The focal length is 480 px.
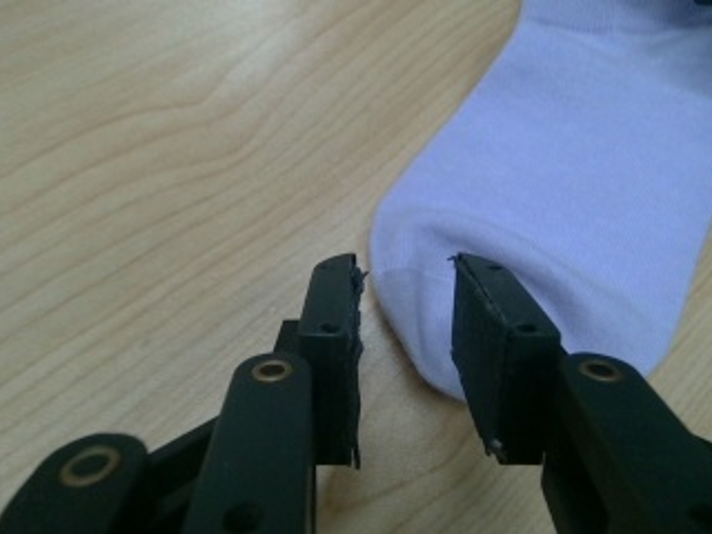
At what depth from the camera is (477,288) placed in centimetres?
8.6

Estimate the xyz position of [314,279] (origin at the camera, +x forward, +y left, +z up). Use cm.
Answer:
(9.1, 0.8, -0.2)

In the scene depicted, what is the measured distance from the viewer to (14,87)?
0.16m

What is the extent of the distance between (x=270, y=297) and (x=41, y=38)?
0.13m

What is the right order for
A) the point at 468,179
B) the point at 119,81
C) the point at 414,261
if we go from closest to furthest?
the point at 414,261 < the point at 468,179 < the point at 119,81

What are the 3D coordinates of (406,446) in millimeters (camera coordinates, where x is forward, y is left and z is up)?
(112, -12, -41)

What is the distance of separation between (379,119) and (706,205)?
0.10 m

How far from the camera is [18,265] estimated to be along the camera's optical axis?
129 millimetres

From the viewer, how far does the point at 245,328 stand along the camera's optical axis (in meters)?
0.12

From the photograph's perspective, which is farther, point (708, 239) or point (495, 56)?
point (495, 56)

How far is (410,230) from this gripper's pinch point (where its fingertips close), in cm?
1.8

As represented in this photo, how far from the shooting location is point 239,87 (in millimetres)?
161

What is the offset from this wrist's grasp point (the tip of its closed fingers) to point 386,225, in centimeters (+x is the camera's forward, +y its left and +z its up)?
(1.1, 0.2, 1.8)

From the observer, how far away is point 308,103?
158 millimetres

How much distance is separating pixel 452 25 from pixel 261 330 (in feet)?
0.44

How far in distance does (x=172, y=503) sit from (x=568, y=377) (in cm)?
5.6

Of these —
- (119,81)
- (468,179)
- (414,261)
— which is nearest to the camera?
(414,261)

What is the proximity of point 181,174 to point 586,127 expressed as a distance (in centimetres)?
12.7

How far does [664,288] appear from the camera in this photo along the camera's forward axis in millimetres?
130

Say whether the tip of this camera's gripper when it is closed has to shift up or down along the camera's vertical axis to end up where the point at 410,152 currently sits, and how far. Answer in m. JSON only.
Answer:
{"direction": "up", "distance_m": 0.043}

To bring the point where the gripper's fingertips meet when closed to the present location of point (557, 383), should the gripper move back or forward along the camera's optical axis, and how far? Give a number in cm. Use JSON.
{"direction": "back", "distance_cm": 4.3}

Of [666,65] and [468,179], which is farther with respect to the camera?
[666,65]

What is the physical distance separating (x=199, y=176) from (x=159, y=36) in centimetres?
6.6

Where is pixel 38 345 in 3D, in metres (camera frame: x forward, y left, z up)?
(0.119, 0.079, -0.020)

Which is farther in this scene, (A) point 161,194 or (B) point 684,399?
(A) point 161,194

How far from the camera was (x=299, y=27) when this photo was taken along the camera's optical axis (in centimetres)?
17.5

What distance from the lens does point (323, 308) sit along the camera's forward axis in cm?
8.1
